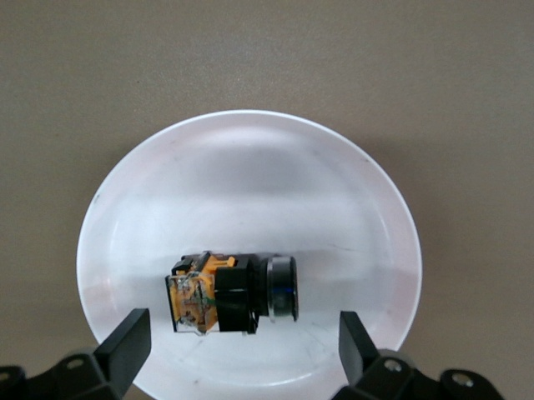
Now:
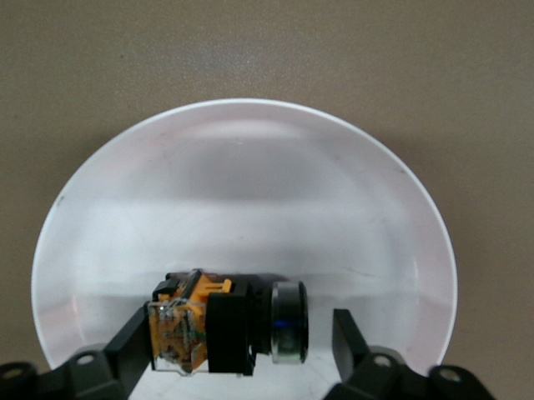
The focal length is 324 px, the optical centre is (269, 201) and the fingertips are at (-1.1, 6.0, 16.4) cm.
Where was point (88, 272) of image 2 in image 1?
[119, 258]
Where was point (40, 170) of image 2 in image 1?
[77, 177]
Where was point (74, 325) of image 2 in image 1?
[110, 302]
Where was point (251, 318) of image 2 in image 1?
[251, 286]
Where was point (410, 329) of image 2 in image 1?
[386, 294]
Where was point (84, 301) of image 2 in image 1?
[117, 282]
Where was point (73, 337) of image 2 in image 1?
[109, 312]
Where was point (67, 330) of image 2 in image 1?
[105, 306]
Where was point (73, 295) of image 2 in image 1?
[108, 277]
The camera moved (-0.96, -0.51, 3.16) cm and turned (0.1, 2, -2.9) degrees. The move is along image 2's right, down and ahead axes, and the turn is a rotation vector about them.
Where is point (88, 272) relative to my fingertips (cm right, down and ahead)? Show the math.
In image 1: (119, 258)
Lens distortion: small
Corrected for the turn = (119, 258) rotated by (-0.1, -2, 2.9) degrees = (102, 251)
Disparity in y = 251 − 272 = -21 px
Pixels from centre = 251 − 201 = 50 px
Depth = (focal length × move down − pixels from centre × move ahead) / disparity = (324 × (-0.51) − 50 × 3.16) / (-21) = (-165.24 − 158) / (-21) = -323.24 / (-21) = 15.4 cm
Right of the camera = (x − centre x) × depth / focal length = (88 − 269) × 15.4 / 324 = -8.6 cm
Down from the camera = (y − centre y) × depth / focal length = (272 − 201) × 15.4 / 324 = 3.4 cm
From the fingertips = (right, down, depth) − fingertips = (-8.6, 3.4, 15.4) − (-1.1, 6.0, 16.4) = (-7.5, -2.6, -1.0) cm
Is that point where the fingertips would close? no
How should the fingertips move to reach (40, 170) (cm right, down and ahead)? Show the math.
In image 1: (77, 177)
Lens distortion: small
Corrected for the turn = (77, 177) rotated by (-0.1, -2, 2.9) degrees = (63, 167)
Disparity in x = 63 − 40 = 23 px
Pixels from centre = 63 − 269 = -206 px
Depth = (focal length × move right − pixels from centre × move ahead) / disparity = (324 × (-0.96) − (-206) × 3.16) / 23 = (-311.04 − (-650.96)) / 23 = 339.92 / 23 = 14.8 cm
Right of the camera = (x − centre x) × depth / focal length = (40 − 269) × 14.8 / 324 = -10.5 cm
Down from the camera = (y − centre y) × depth / focal length = (170 − 201) × 14.8 / 324 = -1.4 cm
From the fingertips = (right, down, depth) − fingertips = (-10.5, -1.4, 14.8) − (-1.1, 6.0, 16.4) = (-9.4, -7.4, -1.6) cm
Is that point where the fingertips would close? no
